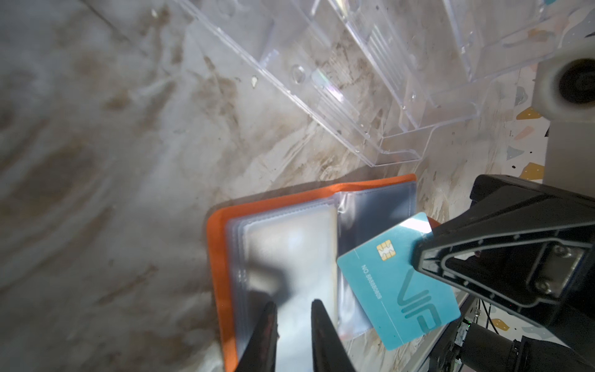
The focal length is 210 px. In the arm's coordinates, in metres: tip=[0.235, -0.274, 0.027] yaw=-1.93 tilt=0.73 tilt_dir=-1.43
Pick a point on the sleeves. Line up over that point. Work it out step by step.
Sleeves: pixel (289, 251)
Spot straight below the gripper: (279, 305)
Offset right in the picture ≈ 0.007 m
Offset up in the picture ≈ 0.025 m
Picture right, in the arm's axes = (cos(yaw), sin(yaw)) = (cos(-1.93), sin(-1.93)) = (-0.352, -0.936)
Picture up, in the arm's axes = (-sin(yaw), cos(yaw)) = (0.936, -0.352)
Move = offset right × picture right + offset up × picture up = 0.007 × (-0.352, -0.936) + 0.025 × (0.936, -0.352) = (0.021, -0.015) m
Target = tip + move = (0.235, -0.274) + (0.021, -0.015) = (0.256, -0.289) m
Length of the move = √(0.021² + (-0.015)²) = 0.026 m
Lined up to begin with (within 0.02 m)? 0.026 ≥ 0.02, so no
